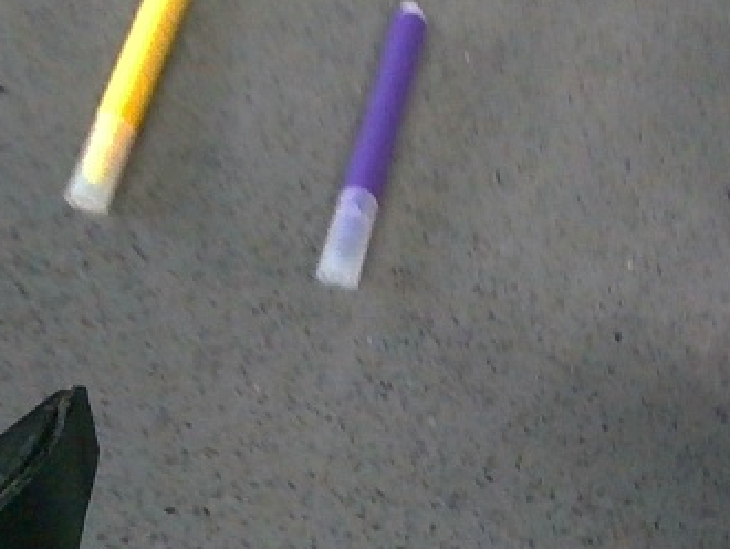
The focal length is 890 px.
Centering the tool tip on the yellow marker located at (x=89, y=191) calls for a sideways translation of 10.9cm left.
Measured at the fingertips, my distance to the purple pen located at (x=355, y=213) is 23.6cm.
Depth-wise, along the approach, the yellow marker located at (x=89, y=191) lies in front of the fingers by 21.6cm.
